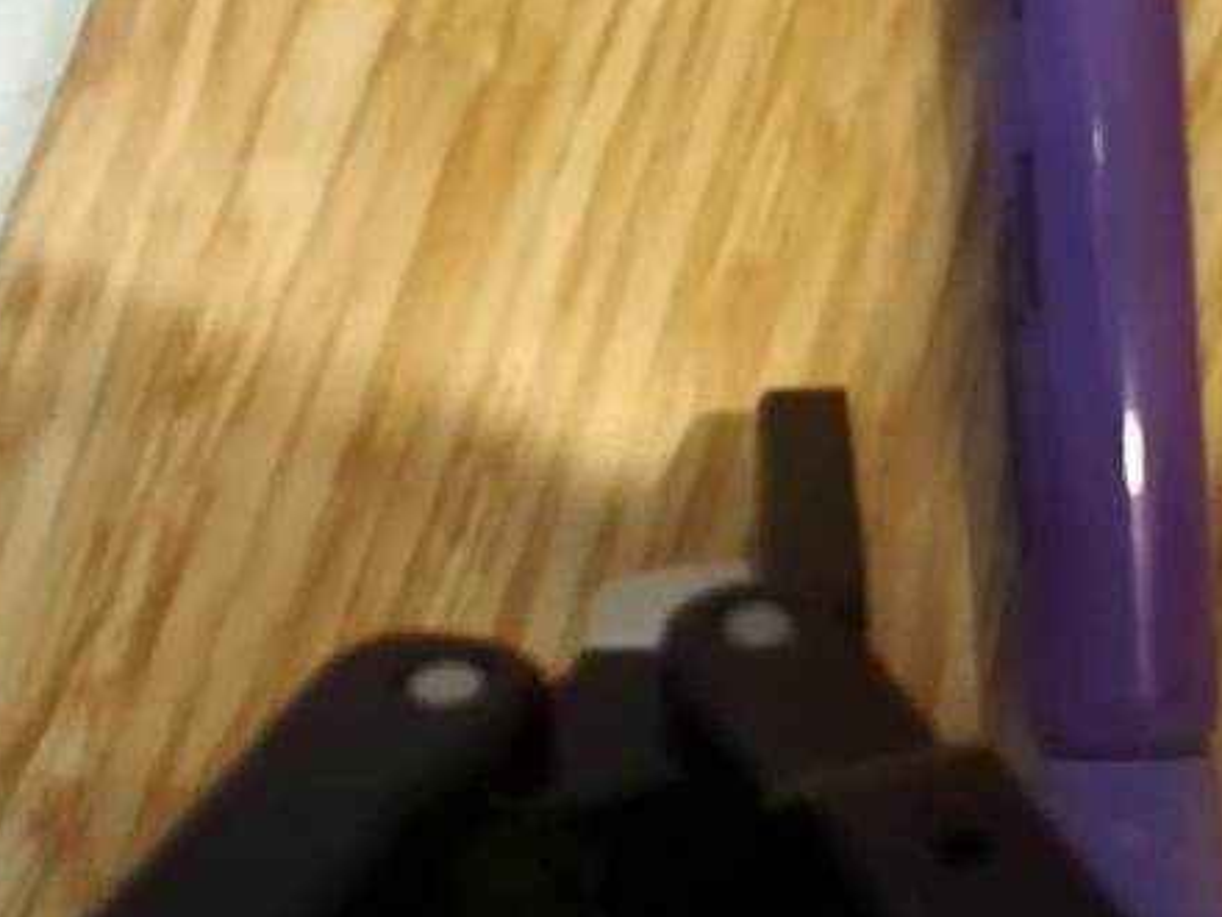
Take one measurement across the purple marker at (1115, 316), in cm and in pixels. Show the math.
Physical size ≈ 1.7 cm
Opposite edges: (1001, 323), (1195, 312)
Size in pixels = √((1195 - 1001)² + (323 - 312)²) = 194 px
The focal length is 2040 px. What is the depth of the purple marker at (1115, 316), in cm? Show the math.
Depth = focal length × physical size / size in pixels = 2040 × 1.7 / 194 = 17.9 cm
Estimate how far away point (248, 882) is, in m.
0.101
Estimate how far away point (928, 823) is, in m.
0.098
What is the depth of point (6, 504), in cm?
16.7
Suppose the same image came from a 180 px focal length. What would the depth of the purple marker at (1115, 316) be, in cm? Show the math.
Depth = focal length × physical size / size in pixels = 180 × 1.7 / 194 = 1.6 cm
